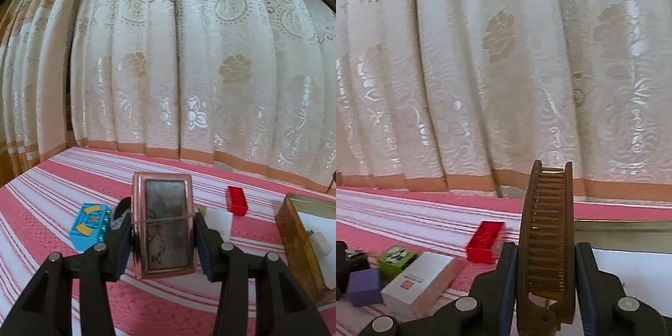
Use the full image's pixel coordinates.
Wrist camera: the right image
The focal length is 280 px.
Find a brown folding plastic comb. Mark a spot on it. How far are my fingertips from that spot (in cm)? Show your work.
Where the fingertips would meet: pixel (546, 255), depth ≈ 12.9 cm
Brown folding plastic comb: pixel (548, 252), depth ≈ 10.8 cm
Ahead = object depth − fingertip depth = 10.8 − 12.9 = -2.1 cm
Right of the fingertips ≈ 0.1 cm
Down from the fingertips ≈ -0.7 cm
Straight-line distance = √(ahead² + right² + down²) = √((-2.1)² + 0.1² + (-0.7)²) = 2.2 cm
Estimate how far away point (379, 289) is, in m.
0.23
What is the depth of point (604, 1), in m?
0.33
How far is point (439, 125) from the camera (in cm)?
43.0
